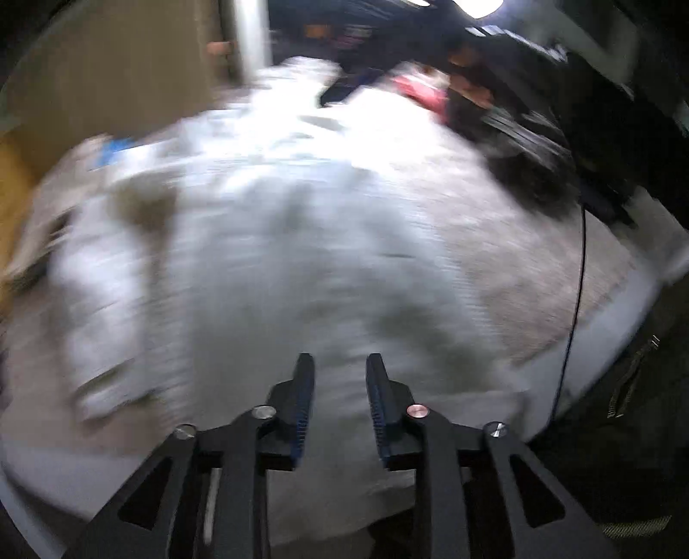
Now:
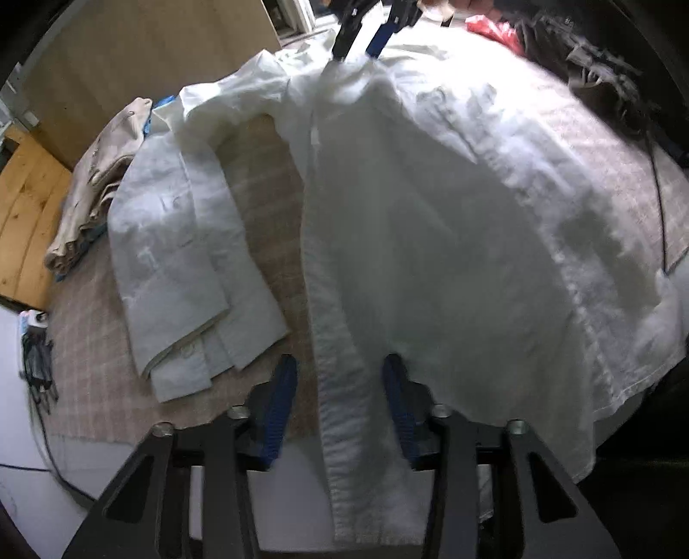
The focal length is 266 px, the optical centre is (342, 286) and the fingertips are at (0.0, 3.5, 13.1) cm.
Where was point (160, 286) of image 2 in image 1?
[88, 333]
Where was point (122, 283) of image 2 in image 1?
[61, 323]
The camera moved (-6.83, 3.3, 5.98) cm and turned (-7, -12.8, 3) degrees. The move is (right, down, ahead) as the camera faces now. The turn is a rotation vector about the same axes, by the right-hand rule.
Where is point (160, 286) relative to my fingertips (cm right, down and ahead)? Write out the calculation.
Match in image 1: (88, 333)
Lens distortion: too large to triangulate
Depth ≈ 14.8 cm
Right of the camera ≈ -12.2 cm
Down from the camera ≈ 0.0 cm
Offset = (right, down, depth) − fingertips = (-12.2, 0.0, 14.8) − (0.0, 3.5, 13.1) = (-12.2, -3.5, 1.7) cm
Between the fingers? no
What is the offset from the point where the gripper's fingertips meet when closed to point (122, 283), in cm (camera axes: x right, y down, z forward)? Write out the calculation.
Match in image 1: (61, 323)
Lens distortion: too large to triangulate
Depth ≈ 15.7 cm
Right of the camera ≈ -17.5 cm
Down from the camera ≈ -0.2 cm
Offset = (right, down, depth) − fingertips = (-17.5, -0.2, 15.7) − (0.0, 3.5, 13.1) = (-17.5, -3.7, 2.6) cm
Between the fingers? no
